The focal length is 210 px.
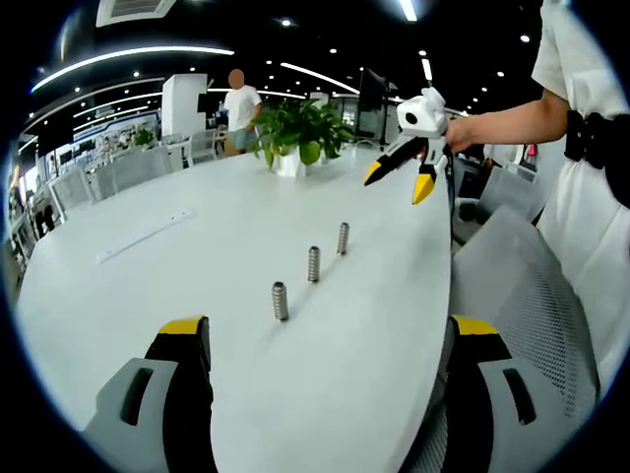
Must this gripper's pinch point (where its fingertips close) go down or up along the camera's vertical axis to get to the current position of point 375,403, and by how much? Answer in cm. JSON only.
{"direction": "down", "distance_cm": 11.0}

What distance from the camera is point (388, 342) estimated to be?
0.213m

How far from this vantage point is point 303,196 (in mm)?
597

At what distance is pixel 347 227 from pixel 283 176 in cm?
51.5

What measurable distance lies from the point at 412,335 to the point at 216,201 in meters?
0.560

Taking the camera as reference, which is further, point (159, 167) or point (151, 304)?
point (159, 167)

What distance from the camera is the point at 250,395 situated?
145 mm

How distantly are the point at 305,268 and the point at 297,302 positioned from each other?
2.79 inches

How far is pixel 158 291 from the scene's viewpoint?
0.234 metres

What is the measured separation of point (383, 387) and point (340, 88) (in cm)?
675.1

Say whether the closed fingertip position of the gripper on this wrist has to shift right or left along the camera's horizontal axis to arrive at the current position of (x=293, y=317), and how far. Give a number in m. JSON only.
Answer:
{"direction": "left", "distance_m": 0.041}

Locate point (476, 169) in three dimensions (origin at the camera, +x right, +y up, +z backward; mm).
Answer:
(2019, 804, -2127)

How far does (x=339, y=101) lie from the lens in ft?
16.796

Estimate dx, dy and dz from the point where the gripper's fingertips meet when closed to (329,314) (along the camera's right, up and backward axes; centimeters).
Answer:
(0.3, -4.7, -13.3)

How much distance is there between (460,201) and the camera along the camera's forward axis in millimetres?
1235

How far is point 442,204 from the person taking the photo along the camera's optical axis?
0.657 meters

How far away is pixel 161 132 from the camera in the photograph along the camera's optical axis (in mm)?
3988

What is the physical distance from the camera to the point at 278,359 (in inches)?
7.39

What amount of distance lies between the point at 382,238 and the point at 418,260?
91mm

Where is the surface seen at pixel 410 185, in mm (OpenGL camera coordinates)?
(372, 194, -826)

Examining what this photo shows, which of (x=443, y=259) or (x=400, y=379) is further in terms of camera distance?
(x=443, y=259)

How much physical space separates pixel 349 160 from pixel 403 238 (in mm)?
877

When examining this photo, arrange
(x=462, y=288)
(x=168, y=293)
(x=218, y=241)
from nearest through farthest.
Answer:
(x=168, y=293) < (x=462, y=288) < (x=218, y=241)

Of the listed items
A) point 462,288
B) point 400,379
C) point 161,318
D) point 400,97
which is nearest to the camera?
point 400,379

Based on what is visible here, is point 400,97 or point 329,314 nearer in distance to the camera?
point 329,314

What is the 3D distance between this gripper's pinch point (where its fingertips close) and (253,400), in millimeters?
128

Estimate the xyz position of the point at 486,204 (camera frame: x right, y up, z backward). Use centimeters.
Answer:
(127.1, 20.7, -125.6)
